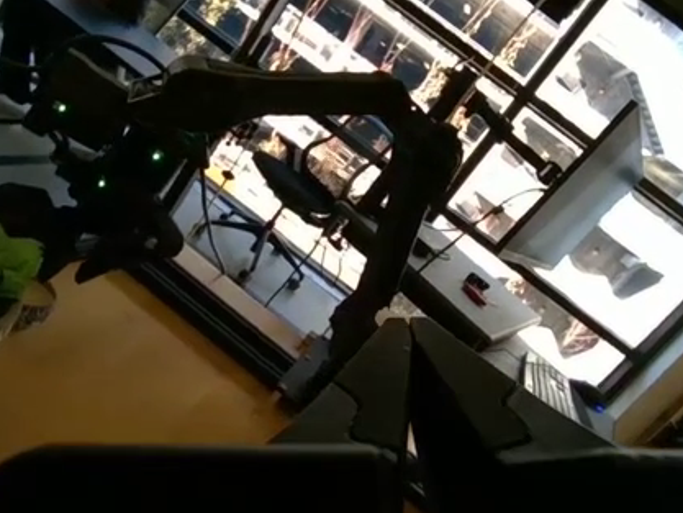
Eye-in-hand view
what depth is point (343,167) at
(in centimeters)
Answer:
343.9 cm
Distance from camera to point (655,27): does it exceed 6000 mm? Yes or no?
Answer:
No
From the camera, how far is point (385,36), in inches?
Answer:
129.6 in
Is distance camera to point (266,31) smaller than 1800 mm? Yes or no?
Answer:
No
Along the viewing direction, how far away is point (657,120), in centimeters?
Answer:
286.4 cm
